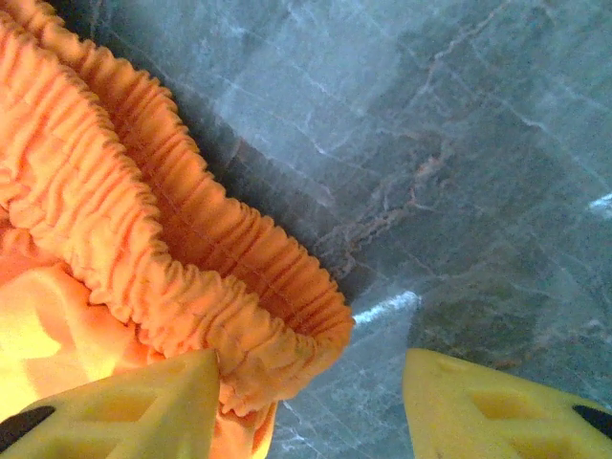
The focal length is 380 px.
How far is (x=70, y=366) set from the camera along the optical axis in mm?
106

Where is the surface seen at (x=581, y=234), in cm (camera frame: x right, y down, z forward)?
(5.4, 0.2, 7.3)

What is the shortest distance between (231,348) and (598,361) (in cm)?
8.1

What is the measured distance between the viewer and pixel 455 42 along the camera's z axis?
0.226 feet

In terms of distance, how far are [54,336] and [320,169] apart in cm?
8.0

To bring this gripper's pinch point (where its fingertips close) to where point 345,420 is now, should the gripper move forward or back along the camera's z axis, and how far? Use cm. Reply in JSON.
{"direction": "forward", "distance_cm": 2.1}

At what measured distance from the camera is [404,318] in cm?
9.4

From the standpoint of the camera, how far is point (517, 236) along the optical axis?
0.078 meters

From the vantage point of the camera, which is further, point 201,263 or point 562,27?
point 201,263

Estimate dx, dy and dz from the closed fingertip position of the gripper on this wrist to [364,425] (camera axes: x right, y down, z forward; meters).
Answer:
(0.016, 0.025, 0.019)

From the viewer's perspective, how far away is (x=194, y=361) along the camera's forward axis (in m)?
0.082

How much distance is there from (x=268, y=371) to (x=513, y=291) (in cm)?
5.8

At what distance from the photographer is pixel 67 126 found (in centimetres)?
8.0

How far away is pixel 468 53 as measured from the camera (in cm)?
6.9

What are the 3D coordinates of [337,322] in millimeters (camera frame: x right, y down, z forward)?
(6, 23, 89)

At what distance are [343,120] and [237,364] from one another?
0.194ft

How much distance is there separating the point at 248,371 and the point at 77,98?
0.230 feet

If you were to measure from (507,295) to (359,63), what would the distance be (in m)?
0.060

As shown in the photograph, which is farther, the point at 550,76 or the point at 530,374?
the point at 530,374

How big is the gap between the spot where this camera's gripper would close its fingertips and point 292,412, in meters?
0.039

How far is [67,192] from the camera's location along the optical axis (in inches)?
3.24

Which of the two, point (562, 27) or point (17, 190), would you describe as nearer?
point (562, 27)

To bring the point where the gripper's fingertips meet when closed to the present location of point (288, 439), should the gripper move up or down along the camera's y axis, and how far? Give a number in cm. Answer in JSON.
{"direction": "down", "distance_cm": 3.8}

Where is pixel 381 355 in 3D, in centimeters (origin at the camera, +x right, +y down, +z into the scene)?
(1.9, 3.5, 10.1)

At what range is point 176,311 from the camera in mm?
82
